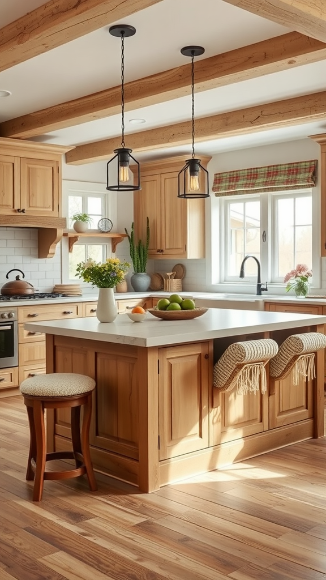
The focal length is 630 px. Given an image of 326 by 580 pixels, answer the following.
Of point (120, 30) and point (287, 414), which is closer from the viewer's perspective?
point (120, 30)

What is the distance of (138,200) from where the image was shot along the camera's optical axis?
26.5ft

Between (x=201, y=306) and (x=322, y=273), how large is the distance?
4.50 ft

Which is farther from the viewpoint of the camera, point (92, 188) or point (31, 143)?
point (92, 188)

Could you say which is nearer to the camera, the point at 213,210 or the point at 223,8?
the point at 223,8

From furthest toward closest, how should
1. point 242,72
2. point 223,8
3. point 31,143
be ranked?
point 31,143, point 242,72, point 223,8

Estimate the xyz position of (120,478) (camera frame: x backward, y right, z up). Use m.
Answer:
(-3.77, -0.25, -1.12)

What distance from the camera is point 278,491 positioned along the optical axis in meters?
3.53

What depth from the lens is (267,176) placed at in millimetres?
6984

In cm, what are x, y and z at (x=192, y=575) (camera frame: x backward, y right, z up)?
(-256, 12, -116)

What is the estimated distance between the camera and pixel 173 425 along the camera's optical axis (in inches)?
146

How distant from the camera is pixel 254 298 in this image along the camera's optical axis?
6.70 meters

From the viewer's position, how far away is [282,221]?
7105 millimetres

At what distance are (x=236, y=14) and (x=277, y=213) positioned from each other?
3816 mm

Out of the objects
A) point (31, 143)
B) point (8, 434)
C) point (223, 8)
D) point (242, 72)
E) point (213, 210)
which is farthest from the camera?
point (213, 210)

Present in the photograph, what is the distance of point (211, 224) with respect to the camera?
25.2 ft

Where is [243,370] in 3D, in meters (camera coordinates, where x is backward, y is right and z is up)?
(-3.86, 0.49, -0.49)

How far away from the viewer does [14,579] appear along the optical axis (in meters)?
2.54

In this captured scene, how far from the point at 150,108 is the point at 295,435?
300cm

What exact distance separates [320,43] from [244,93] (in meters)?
1.47

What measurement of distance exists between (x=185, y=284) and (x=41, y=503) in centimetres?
495

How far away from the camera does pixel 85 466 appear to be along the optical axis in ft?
11.8

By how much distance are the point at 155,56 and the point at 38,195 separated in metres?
2.78
